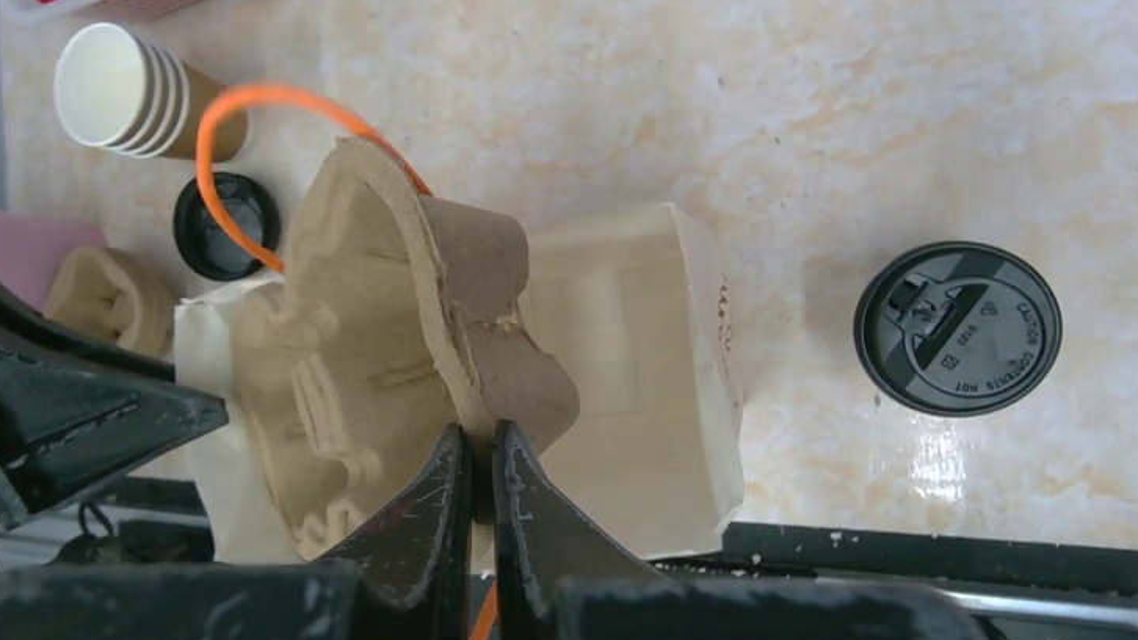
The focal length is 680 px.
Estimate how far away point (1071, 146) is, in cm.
39.4
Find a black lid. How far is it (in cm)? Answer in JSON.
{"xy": [960, 323], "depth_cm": 33.3}
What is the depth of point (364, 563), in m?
0.076
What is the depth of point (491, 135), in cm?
52.1
